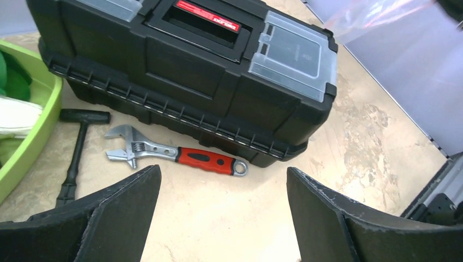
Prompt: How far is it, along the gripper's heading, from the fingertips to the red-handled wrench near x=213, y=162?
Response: 16.4 cm ahead.

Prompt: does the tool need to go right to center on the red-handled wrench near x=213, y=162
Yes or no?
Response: No.

